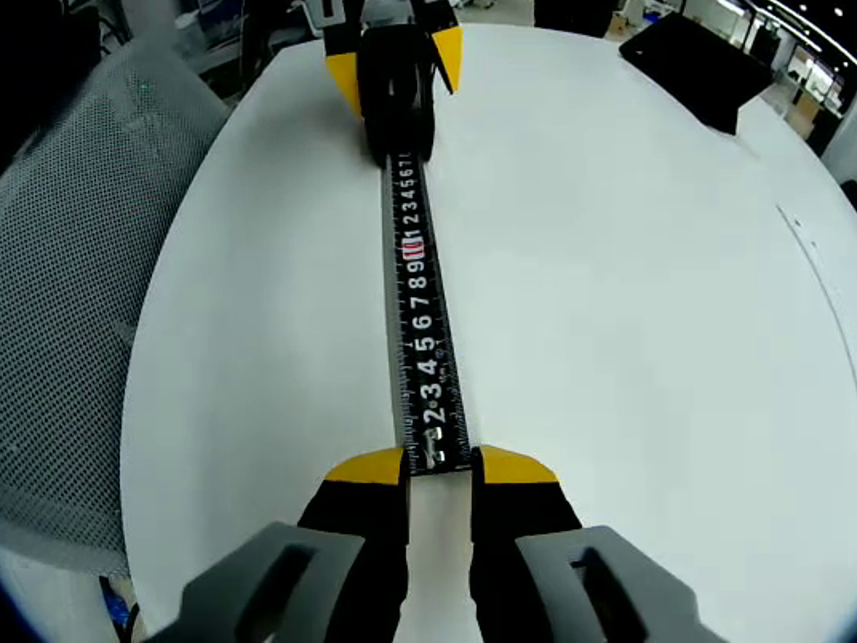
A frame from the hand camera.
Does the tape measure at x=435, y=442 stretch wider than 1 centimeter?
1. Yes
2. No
1

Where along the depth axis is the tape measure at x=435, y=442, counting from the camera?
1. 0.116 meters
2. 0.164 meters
1

